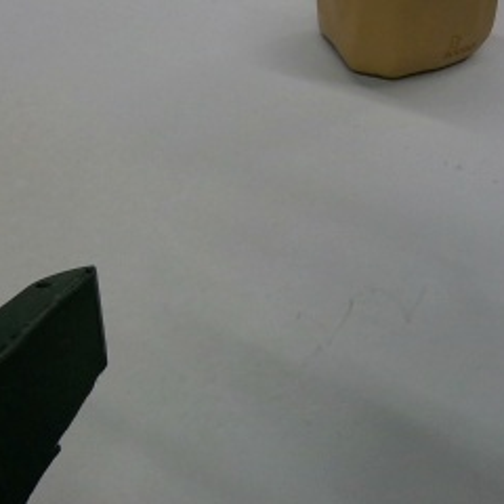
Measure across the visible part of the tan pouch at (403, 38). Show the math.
Actual size ~ 7.3 cm
Endpoints: (328, 38), (486, 38)
Size in pixels = 486 - 328 = 158 px
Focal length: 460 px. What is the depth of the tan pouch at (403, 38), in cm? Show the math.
Depth = focal length * actual size / size in pixels = 460 * 7.3 / 158 = 21.3 cm
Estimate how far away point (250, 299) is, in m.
0.148
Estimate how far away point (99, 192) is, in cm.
17.6
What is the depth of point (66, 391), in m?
0.074
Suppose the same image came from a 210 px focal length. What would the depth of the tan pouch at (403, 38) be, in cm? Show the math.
Depth = focal length * actual size / size in pixels = 210 * 7.3 / 158 = 9.7 cm
